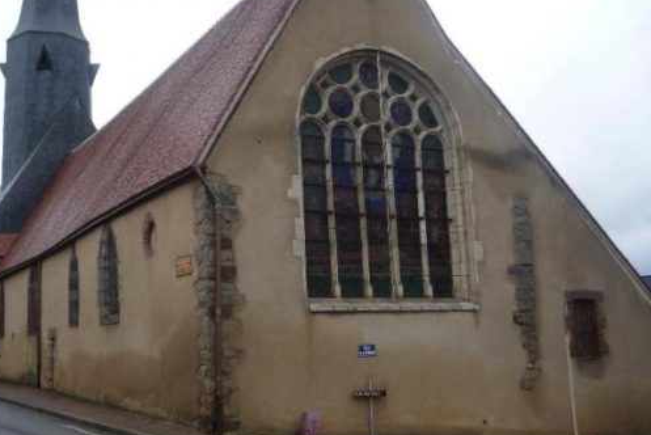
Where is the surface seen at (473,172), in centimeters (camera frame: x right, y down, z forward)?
(279, -86, 1618)

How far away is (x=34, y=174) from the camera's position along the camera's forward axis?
103 ft

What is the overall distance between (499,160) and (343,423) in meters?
5.96

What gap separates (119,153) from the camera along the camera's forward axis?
21.2m

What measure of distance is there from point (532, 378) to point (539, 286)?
1.71m

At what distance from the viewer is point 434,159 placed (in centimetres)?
1626

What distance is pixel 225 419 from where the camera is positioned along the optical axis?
13.0 metres

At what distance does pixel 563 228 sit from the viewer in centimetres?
1679

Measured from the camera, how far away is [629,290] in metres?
17.2

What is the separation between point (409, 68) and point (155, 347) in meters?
6.99

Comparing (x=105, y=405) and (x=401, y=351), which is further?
(x=105, y=405)

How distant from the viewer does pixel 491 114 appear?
1670 centimetres

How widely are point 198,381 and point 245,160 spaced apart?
3.65 metres

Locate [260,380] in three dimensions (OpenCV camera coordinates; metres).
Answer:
(-1.03, 2.55, 13.40)

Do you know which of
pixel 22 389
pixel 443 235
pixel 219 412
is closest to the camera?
pixel 219 412

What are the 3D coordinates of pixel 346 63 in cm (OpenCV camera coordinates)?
(39, -285, 1568)

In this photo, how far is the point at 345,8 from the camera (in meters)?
15.6

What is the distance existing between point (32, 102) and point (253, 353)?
23.6 metres

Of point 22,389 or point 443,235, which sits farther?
point 22,389

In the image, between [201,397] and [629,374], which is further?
[629,374]

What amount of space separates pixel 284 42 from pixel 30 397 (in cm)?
1054

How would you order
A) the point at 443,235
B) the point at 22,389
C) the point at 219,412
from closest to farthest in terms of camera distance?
the point at 219,412, the point at 443,235, the point at 22,389

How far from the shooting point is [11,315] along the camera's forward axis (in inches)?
1041
